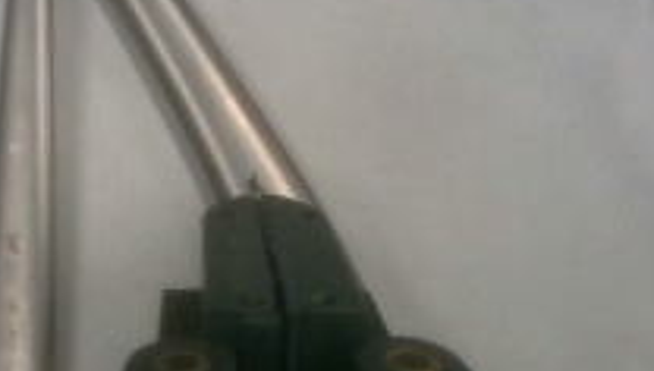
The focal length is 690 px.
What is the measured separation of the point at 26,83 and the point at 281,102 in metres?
0.046

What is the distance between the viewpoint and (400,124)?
129mm

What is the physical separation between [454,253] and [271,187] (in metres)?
0.042

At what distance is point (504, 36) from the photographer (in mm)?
137

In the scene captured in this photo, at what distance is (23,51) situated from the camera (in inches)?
4.59

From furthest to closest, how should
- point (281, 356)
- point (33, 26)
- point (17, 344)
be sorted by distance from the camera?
1. point (33, 26)
2. point (17, 344)
3. point (281, 356)

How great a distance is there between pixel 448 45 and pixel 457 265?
41 mm

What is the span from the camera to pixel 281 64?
5.01 inches

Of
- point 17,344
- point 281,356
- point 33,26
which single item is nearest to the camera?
point 281,356

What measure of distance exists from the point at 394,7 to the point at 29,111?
2.77 inches

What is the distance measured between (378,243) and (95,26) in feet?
0.212

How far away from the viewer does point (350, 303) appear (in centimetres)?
7.5

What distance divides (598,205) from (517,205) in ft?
0.049

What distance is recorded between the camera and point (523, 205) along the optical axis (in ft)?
0.429

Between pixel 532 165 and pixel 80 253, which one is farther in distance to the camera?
pixel 532 165

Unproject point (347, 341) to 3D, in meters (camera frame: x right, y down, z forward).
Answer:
(0.002, 0.017, 0.074)

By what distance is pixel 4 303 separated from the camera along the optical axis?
104mm

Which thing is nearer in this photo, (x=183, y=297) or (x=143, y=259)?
(x=183, y=297)

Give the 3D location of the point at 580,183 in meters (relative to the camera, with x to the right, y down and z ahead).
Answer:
(0.045, 0.000, 0.134)

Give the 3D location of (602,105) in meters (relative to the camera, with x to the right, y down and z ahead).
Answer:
(0.050, -0.015, 0.138)

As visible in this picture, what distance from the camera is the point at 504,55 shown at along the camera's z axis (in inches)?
5.38

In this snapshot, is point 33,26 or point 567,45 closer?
point 33,26

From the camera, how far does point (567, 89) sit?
138mm
